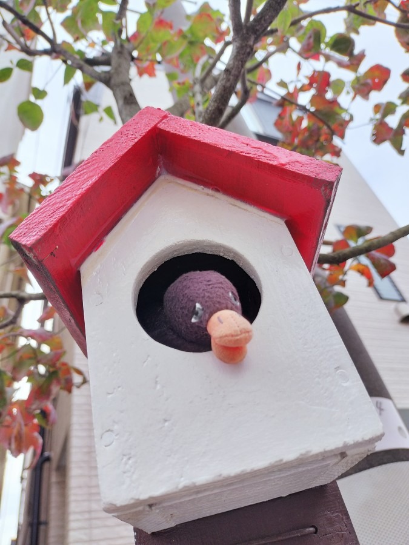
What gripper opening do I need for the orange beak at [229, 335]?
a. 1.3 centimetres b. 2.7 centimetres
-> b.
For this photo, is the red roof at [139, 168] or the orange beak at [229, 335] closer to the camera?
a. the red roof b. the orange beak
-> b.
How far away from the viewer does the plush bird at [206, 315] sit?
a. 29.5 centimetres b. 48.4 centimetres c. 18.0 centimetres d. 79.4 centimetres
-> a.
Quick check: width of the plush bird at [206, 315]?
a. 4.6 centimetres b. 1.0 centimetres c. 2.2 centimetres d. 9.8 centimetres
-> a.
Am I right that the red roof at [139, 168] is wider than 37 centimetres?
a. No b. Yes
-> a.
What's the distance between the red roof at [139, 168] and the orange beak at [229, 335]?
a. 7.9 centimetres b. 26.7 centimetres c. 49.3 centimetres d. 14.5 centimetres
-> d.
